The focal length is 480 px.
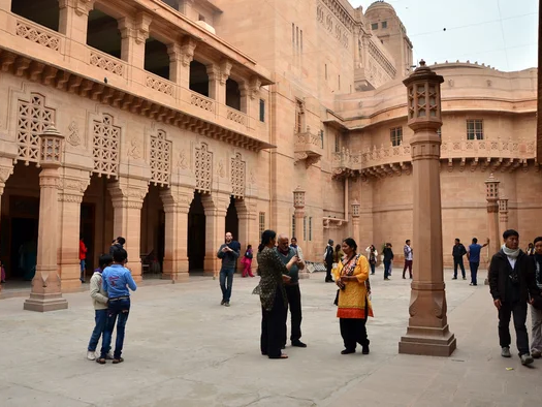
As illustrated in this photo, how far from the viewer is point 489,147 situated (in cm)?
2824

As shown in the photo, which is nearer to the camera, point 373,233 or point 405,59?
point 373,233

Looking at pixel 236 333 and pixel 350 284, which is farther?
pixel 236 333

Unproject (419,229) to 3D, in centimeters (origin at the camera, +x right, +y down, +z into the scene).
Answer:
(212, 38, 693)

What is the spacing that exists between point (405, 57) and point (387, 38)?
2952mm

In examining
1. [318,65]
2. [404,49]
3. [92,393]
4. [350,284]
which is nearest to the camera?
[92,393]

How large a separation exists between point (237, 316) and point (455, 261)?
13088mm

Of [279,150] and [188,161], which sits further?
[279,150]

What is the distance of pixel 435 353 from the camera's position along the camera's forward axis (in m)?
6.41

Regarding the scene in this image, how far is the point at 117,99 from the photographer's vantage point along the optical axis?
16044mm

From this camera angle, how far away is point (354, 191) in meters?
33.3

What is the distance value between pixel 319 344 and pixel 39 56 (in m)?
11.5

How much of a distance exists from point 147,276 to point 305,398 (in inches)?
642

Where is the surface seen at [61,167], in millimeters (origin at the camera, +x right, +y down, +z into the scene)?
(-6216, -1056, 14114)

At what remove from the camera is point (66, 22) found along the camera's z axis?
48.1 feet

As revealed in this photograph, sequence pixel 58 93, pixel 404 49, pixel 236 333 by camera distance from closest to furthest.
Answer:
pixel 236 333, pixel 58 93, pixel 404 49

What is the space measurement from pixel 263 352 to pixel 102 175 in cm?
1221

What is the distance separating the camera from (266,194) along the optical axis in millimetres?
24660

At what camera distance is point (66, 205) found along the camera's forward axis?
46.9 feet

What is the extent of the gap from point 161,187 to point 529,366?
48.2 feet

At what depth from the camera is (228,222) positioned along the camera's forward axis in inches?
1032

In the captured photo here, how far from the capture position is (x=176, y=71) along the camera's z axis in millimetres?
18837

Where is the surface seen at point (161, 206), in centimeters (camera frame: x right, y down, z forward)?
(-532, 13, 2326)
